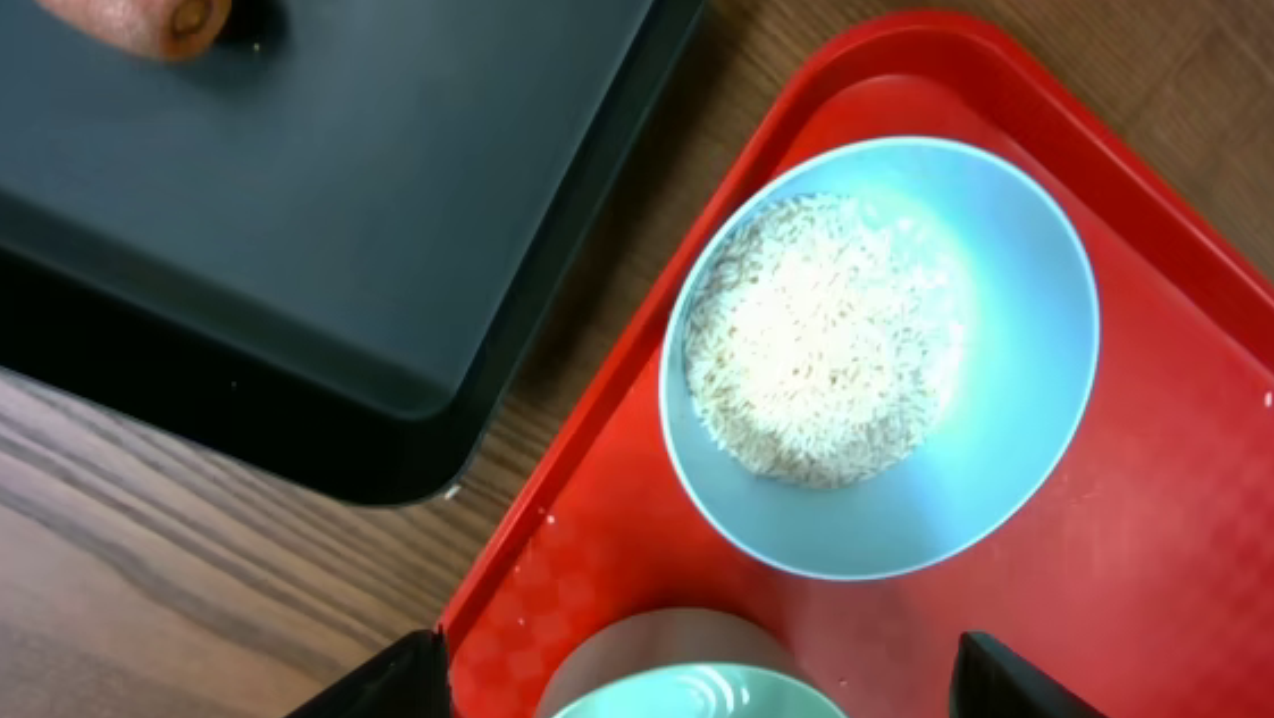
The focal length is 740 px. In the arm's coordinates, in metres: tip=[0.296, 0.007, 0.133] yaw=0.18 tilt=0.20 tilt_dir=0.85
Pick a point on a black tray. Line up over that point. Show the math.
Black tray: at (287, 212)
Where the gripper would land: (630, 378)
Error right in the image ~ -0.091 m
Error up in the image ~ 0.048 m
Image right, in the arm's axes = (cos(yaw), sin(yaw)) = (cos(0.18), sin(0.18)) = (0.984, 0.179)
Image up, in the arm's axes = (-sin(yaw), cos(yaw)) = (-0.179, 0.984)
Move = error right * image right + error up * image up = -0.091 * (0.984, 0.179) + 0.048 * (-0.179, 0.984) = (-0.098, 0.031) m
Target = tip + move = (0.296, 0.007) + (-0.098, 0.031) = (0.198, 0.038) m
Distance to move = sqrt((-0.098)**2 + 0.031**2) = 0.103 m
Lined up already (within 0.02 m)? 0.103 >= 0.02, so no
